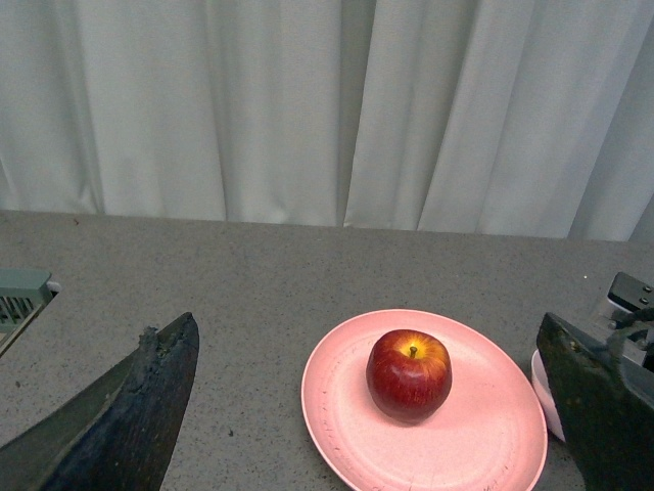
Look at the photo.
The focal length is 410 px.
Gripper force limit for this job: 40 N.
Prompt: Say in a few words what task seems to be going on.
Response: picking up or placing fruit

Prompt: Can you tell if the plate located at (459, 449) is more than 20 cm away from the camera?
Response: Yes

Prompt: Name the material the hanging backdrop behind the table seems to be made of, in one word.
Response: fabric

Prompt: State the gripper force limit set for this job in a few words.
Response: 40 N

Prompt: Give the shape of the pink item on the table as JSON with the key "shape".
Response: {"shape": "round"}

